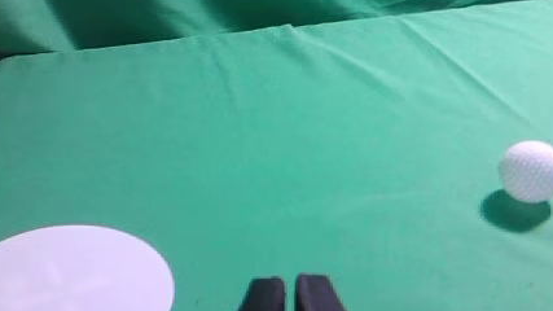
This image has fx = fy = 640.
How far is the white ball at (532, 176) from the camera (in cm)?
39.9
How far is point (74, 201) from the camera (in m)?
0.438
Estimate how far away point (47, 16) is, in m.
0.683
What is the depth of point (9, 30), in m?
0.664
